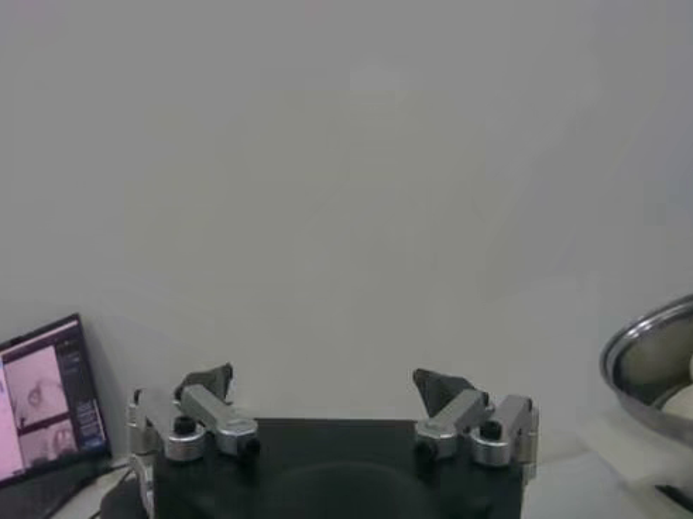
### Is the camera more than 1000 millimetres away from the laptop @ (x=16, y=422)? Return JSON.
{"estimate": false}

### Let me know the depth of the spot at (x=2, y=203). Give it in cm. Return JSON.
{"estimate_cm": 77.9}

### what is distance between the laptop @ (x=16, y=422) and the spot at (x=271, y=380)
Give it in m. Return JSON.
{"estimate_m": 0.471}

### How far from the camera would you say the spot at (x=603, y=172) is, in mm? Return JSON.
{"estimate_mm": 628}

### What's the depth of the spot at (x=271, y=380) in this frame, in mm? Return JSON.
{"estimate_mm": 726}

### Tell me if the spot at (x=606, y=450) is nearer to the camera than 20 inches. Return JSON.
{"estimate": true}

